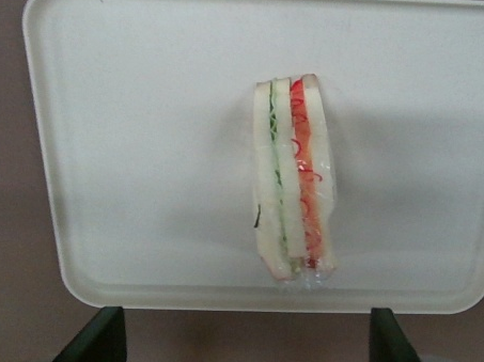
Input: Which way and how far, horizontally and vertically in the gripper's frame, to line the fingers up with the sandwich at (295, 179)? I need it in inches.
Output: right: 0.9 in; up: 1.3 in
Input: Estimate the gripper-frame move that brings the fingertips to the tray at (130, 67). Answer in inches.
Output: left: 3.9 in; up: 4.3 in; forward: 6.6 in
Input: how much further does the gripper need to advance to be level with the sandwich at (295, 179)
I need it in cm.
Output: 12.5 cm
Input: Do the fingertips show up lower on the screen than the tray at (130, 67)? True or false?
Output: true
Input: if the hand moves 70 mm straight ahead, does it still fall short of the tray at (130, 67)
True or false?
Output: true
